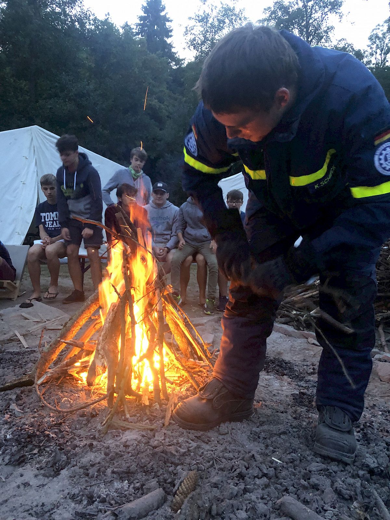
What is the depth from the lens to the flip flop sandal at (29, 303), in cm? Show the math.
Edges: (21, 308), (39, 296)
Actual size across the line of sight ≈ 25.2 cm
Size in pixels = √((39 - 21)² + (308 - 296)²) = 22 px
Focal length ≈ 370 px
Depth = focal length × actual size / size in pixels = 370 × 25.2 / 22 = 423.8 cm
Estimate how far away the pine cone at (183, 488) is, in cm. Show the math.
Edges: (197, 471), (172, 510)
Actual size across the line of sight ≈ 16.9 cm
Size in pixels = √((197 - 172)² + (510 - 471)²) = 46 px
Depth = focal length × actual size / size in pixels = 370 × 16.9 / 46 = 135.9 cm
